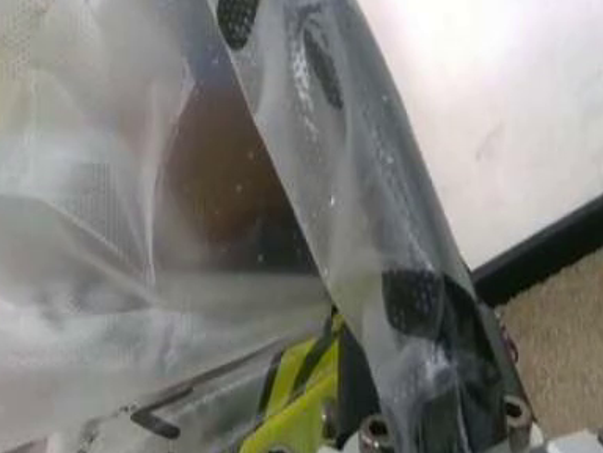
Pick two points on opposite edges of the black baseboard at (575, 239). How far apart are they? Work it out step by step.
Real span: about 4.8 cm
Edge pixels: (562, 219), (585, 255)
Span in the image = sqrt((585 - 562)^2 + (255 - 219)^2) = 43 px
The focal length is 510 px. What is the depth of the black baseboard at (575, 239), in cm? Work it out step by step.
Distance = focal length * real span / span in the image = 510 * 4.8 / 43 = 56.9 cm
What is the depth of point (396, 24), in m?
0.39
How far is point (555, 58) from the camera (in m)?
0.44
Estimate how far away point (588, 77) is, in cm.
46.1
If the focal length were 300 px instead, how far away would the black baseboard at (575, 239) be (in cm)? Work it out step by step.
Distance = focal length * real span / span in the image = 300 * 4.8 / 43 = 33.5 cm
